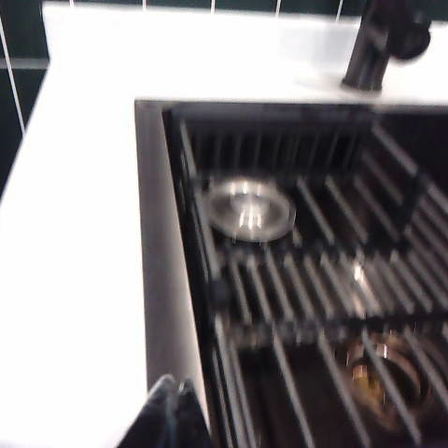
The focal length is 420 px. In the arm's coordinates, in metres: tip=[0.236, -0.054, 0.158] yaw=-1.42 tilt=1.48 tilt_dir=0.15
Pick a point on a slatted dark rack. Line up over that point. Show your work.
Slatted dark rack: pixel (381, 256)
Going straight down, the gripper lands: below the image
Offset right in the image ≈ 0.156 m
Offset up in the image ≈ 0.233 m
Image right, in the arm's axes = (cos(yaw), sin(yaw)) = (cos(-1.42), sin(-1.42)) = (0.150, -0.989)
Image up, in the arm's axes = (-sin(yaw), cos(yaw)) = (0.989, 0.150)
Move = offset right * image right + offset up * image up = 0.156 * (0.150, -0.989) + 0.233 * (0.989, 0.150) = (0.254, -0.119) m
New position = tip + move = (0.236, -0.054) + (0.254, -0.119) = (0.490, -0.173) m
Distance to move = sqrt(0.254^2 + (-0.119)^2) = 0.280 m
Lined up already (within 0.02 m)? 0.280 >= 0.02, so no
